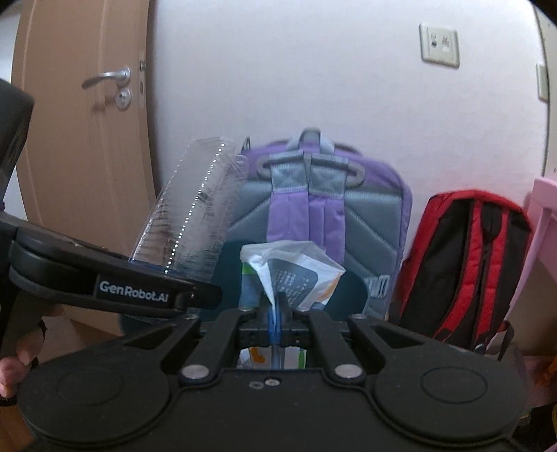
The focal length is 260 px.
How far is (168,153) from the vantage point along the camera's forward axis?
26.41 inches

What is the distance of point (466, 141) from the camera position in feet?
1.289

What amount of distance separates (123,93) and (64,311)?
4.146ft

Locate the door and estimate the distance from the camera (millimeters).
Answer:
(70, 139), 590 millimeters

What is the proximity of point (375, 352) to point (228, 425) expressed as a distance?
0.152ft

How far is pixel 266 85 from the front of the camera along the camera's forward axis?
0.508 metres

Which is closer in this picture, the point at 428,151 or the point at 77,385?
the point at 77,385

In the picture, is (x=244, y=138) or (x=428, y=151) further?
(x=244, y=138)

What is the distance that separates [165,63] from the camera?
1.809 ft

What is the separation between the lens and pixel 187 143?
0.640 m

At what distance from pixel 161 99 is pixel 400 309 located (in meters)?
0.792

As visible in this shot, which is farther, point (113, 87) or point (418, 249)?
point (113, 87)

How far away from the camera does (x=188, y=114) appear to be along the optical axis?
60.3 centimetres

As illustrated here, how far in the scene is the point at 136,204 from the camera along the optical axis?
25.97 inches

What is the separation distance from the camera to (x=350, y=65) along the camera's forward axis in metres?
0.427

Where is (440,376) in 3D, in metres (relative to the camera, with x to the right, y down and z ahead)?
(0.041, 0.035, 0.048)

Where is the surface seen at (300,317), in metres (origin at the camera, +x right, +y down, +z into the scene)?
(0.010, 0.033, 0.100)

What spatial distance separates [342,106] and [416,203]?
25.6 centimetres
